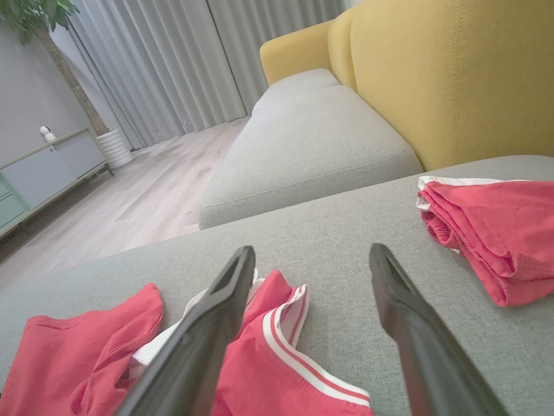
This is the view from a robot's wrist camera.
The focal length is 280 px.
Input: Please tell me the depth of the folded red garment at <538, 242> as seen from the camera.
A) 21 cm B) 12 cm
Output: A
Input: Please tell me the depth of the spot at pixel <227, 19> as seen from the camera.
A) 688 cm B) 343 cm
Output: B
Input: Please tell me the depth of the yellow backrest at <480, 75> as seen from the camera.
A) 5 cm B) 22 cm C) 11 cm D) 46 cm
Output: D
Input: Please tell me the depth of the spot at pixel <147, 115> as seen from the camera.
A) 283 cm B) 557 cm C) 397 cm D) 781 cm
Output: C
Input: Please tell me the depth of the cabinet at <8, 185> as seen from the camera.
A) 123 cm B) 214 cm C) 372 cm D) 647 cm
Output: B
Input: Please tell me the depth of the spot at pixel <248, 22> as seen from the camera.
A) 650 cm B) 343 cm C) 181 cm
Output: B
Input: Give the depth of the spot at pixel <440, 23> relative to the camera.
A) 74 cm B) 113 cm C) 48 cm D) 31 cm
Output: C
